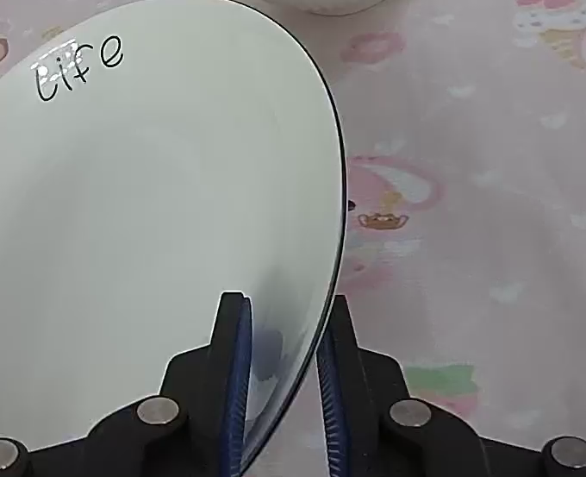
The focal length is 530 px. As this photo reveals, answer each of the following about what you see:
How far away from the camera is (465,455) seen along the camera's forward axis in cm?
7.1

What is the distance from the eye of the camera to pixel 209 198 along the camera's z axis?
0.542 ft

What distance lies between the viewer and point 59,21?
0.31 metres

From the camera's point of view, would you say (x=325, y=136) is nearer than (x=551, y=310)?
Yes

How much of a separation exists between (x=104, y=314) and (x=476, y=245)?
0.13m

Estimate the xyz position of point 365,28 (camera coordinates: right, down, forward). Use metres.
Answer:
(0.034, -0.095, 0.226)

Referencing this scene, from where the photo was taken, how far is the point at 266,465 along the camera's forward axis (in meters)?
0.16

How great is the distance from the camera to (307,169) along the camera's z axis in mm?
138

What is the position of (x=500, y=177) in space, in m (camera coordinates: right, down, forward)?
(0.075, -0.021, 0.179)

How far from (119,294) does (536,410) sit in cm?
13.9

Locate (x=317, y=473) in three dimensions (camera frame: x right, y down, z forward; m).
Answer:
(0.008, 0.074, 0.155)

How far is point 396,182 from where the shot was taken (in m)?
0.19

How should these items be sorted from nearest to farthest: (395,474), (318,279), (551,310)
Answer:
(395,474), (318,279), (551,310)

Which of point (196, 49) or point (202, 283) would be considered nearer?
point (202, 283)

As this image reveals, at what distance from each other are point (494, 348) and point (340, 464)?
97 millimetres

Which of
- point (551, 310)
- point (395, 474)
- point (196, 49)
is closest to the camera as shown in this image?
point (395, 474)

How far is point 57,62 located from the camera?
201mm

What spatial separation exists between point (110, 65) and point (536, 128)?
0.17 metres

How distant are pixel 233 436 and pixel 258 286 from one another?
6.4cm

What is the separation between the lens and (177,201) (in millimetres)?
172

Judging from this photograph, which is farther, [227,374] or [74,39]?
[74,39]

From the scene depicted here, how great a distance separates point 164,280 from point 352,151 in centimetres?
8.7

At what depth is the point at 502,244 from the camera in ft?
0.56
